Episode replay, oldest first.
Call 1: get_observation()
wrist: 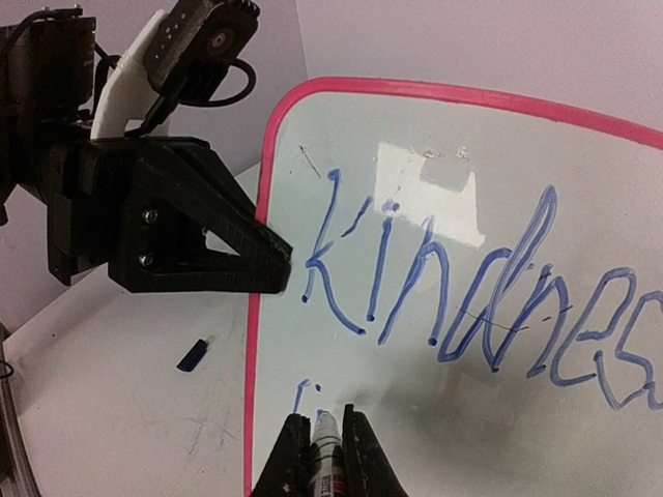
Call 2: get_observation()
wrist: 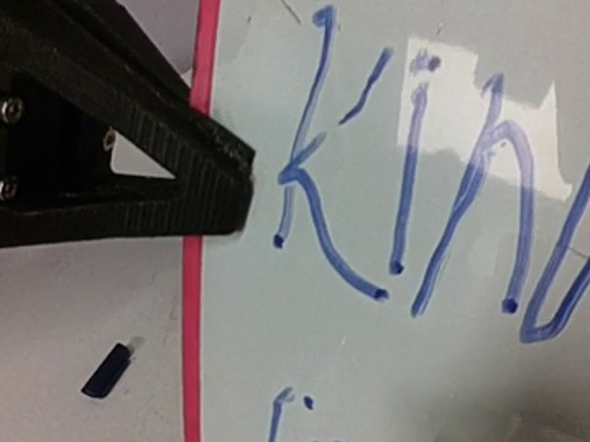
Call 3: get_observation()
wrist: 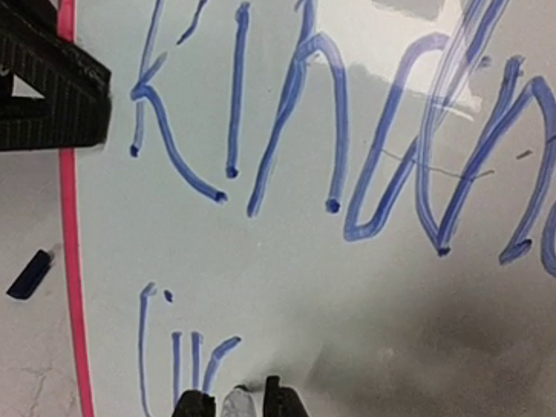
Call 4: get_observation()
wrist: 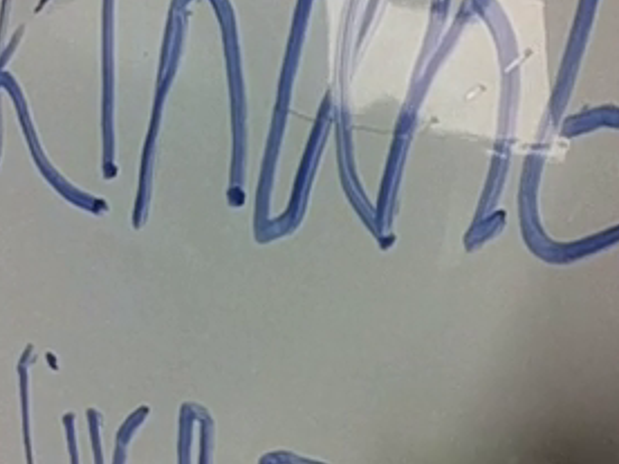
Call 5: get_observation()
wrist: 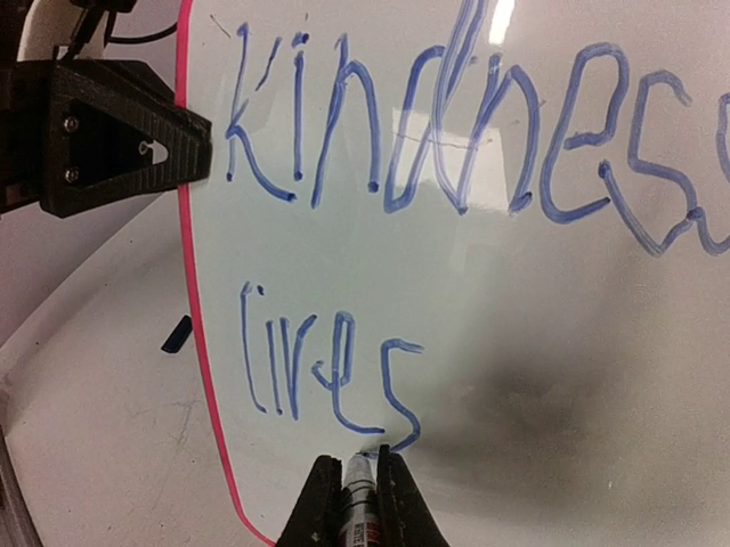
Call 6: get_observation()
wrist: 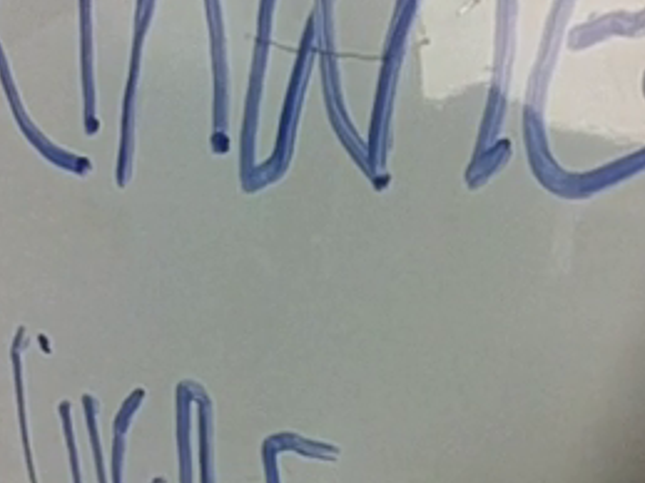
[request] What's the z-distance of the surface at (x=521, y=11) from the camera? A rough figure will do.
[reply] approx. 10 cm
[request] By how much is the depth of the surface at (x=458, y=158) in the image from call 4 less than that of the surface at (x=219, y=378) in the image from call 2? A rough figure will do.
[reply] 4 cm
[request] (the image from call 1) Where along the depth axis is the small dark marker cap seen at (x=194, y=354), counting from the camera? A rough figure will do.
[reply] approx. 37 cm
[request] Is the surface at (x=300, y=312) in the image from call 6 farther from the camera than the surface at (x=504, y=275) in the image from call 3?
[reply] yes
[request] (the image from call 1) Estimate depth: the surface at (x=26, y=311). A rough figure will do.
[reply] approx. 45 cm
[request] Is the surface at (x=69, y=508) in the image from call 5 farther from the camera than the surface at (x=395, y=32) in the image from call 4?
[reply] yes
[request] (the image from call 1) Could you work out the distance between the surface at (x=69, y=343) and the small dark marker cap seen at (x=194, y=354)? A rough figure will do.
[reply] approx. 21 cm
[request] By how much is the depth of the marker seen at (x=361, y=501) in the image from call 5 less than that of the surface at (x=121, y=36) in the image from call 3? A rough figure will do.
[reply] 6 cm
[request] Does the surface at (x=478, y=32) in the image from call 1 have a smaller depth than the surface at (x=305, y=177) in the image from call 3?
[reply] no
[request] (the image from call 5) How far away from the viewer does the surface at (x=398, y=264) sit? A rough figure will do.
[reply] approx. 11 cm
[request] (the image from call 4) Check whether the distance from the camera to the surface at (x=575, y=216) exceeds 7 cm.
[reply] yes
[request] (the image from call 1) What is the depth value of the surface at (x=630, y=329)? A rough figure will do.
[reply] approx. 9 cm
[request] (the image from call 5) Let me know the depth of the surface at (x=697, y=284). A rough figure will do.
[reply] approx. 8 cm
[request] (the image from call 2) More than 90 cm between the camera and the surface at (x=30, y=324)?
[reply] no
